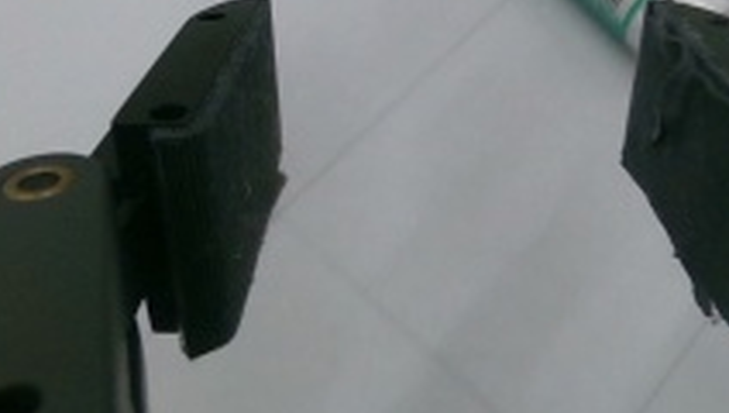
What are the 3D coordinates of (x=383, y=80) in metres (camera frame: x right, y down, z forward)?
(0.005, -0.034, 0.202)

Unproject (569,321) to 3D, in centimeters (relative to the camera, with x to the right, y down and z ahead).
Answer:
(4.6, 2.5, 16.7)

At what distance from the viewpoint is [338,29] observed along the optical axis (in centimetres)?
21.2

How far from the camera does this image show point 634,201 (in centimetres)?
17.6

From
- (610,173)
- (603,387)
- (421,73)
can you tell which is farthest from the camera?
(421,73)

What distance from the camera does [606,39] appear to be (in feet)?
0.65

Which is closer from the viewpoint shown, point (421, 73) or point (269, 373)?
point (269, 373)

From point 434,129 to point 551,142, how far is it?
30 millimetres

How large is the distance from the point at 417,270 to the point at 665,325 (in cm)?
5.6

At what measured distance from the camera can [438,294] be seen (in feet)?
0.57

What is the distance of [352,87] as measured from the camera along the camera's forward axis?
203 millimetres

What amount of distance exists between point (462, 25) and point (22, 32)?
0.13 m

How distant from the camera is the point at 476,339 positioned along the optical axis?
16.8cm

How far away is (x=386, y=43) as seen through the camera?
208 mm

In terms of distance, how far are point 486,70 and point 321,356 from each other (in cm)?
8.6

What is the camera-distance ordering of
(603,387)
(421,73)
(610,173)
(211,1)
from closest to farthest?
1. (603,387)
2. (610,173)
3. (421,73)
4. (211,1)

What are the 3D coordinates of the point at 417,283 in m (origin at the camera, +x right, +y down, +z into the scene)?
(0.013, 0.018, 0.176)

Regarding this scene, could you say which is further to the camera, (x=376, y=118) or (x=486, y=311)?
(x=376, y=118)

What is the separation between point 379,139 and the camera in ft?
0.64

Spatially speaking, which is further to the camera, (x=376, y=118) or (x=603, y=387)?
(x=376, y=118)

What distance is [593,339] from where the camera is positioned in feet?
0.54

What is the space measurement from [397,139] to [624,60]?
65 millimetres

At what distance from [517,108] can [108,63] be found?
11.9 centimetres
